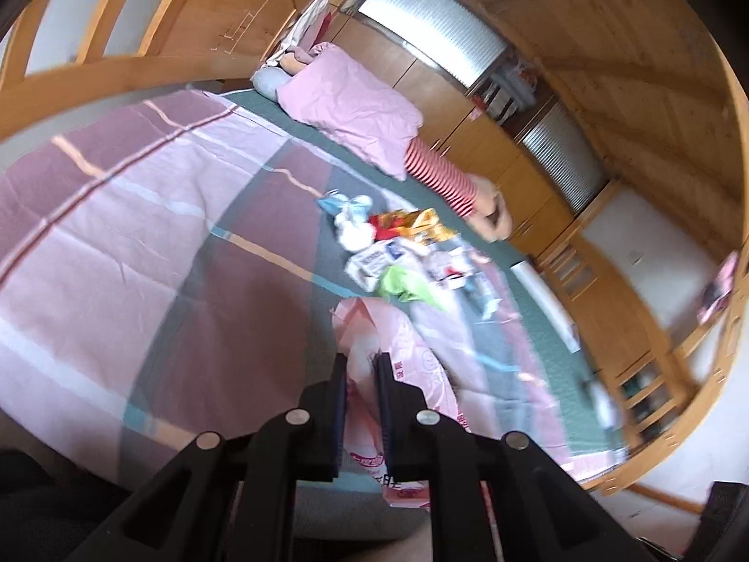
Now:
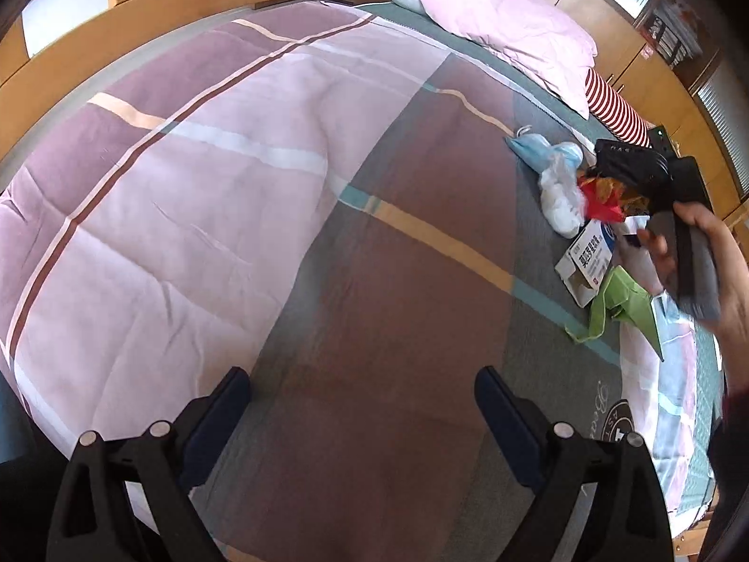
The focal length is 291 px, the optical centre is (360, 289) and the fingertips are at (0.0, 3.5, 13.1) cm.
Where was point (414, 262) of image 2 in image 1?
[252, 264]
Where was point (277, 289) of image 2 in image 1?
[182, 271]
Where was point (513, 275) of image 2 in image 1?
[312, 273]
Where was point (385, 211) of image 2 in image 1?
[235, 239]
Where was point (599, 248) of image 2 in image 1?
[382, 256]
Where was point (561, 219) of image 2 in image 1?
[350, 243]
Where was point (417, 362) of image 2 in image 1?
[259, 309]
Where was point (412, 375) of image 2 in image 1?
[256, 315]
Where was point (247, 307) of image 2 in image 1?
[168, 278]
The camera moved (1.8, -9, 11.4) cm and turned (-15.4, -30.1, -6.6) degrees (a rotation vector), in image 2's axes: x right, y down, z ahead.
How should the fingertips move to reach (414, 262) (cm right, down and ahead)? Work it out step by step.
Match in image 1: (252, 264)
Lens distortion: small
Corrected for the turn = (252, 264) rotated by (15.4, 30.1, 6.6) degrees = (417, 179)
Parallax in y = 179 − 262 = -83 px
Pixels from centre = 179 − 289 = -110 px
Depth = (focal length × move down − pixels from centre × move ahead) ÷ parallax = (291 × (-9) − (-110) × 11.4) ÷ (-83) = (-2619 − (-1254)) ÷ (-83) = -1365 ÷ (-83) = 16.4 cm
Right of the camera = (x − centre x) × depth ÷ focal length = (414 − 360) × 16.4 ÷ 291 = 3.0 cm
Down from the camera = (y − centre y) × depth ÷ focal length = (262 − 289) × 16.4 ÷ 291 = -1.5 cm
From the fingertips = (right, down, depth) − fingertips = (3.0, -1.5, 16.4) − (0.0, 3.5, 13.1) = (3.0, -5.0, 3.3) cm
Would closing now pinch that exact spot? no
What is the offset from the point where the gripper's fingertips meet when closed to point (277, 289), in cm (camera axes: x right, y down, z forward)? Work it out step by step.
Match in image 1: (182, 271)
Lens distortion: significant, but it mostly cancels in the depth
Corrected for the turn = (182, 271) rotated by (15.4, 30.1, 6.6) degrees = (356, 186)
Parallax in y = 186 − 289 = -103 px
Pixels from centre = 186 − 289 = -103 px
Depth = (focal length × move down − pixels from centre × move ahead) ÷ parallax = (291 × (-9) − (-103) × 11.4) ÷ (-103) = (-2619 − (-1174.2)) ÷ (-103) = -1444.8 ÷ (-103) = 14.0 cm
Right of the camera = (x − centre x) × depth ÷ focal length = (277 − 360) × 14.0 ÷ 291 = -4.0 cm
Down from the camera = (y − centre y) × depth ÷ focal length = (289 − 289) × 14.0 ÷ 291 = 0.0 cm
From the fingertips = (right, down, depth) − fingertips = (-4.0, 0.0, 14.0) − (0.0, 3.5, 13.1) = (-4.0, -3.5, 0.9) cm
Would closing now pinch that exact spot? no
